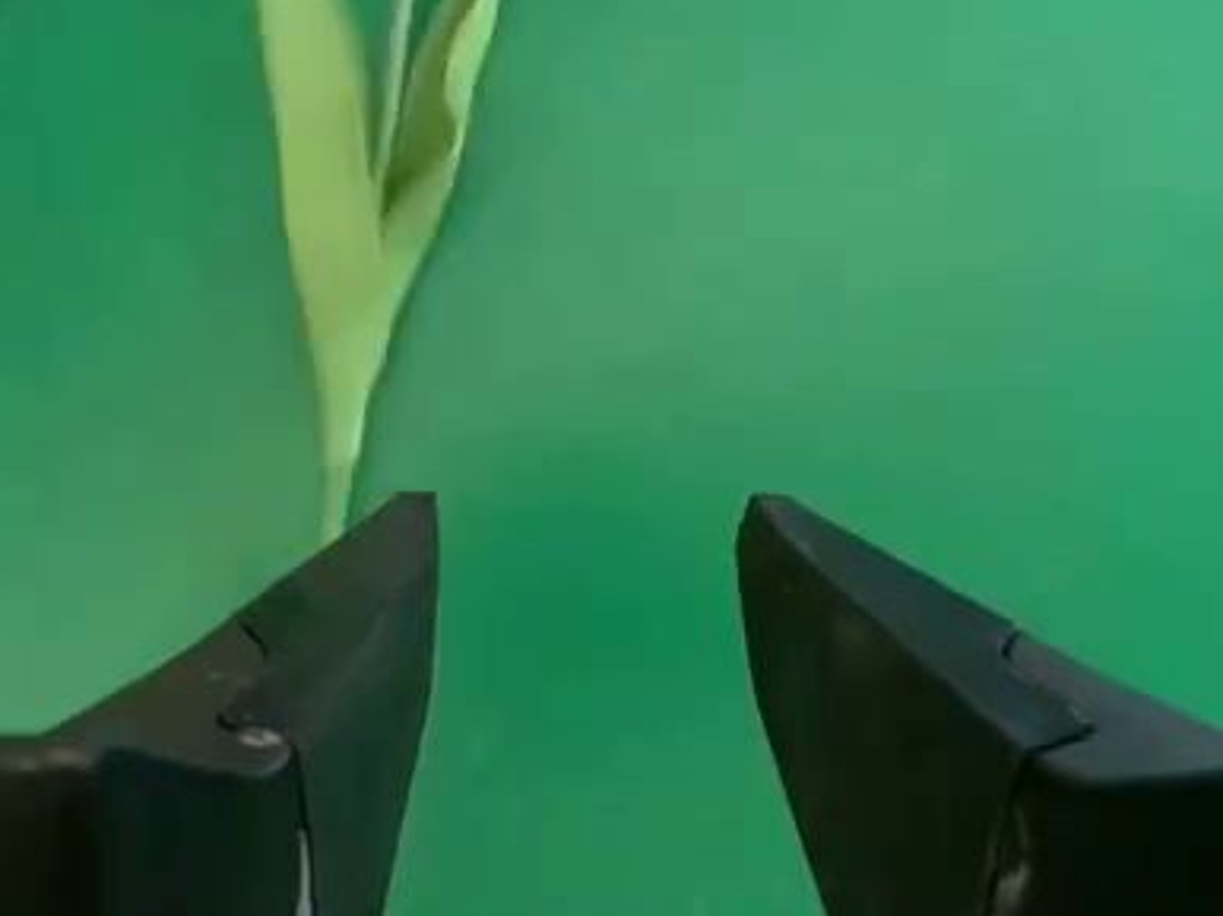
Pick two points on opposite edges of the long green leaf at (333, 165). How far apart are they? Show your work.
Physical span: about 2.0 cm
Opposite edges: (279, 173), (370, 161)
Span in pixels = sqrt((370 - 279)^2 + (173 - 161)^2) = 92 px
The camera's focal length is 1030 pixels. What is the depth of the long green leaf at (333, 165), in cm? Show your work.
Depth = focal length * physical span / span in pixels = 1030 * 2.0 / 92 = 22.4 cm
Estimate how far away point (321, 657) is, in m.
0.069
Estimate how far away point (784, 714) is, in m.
0.092
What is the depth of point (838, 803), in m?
0.081
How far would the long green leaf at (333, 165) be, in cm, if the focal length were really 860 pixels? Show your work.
Depth = focal length * physical span / span in pixels = 860 * 2.0 / 92 = 18.7 cm
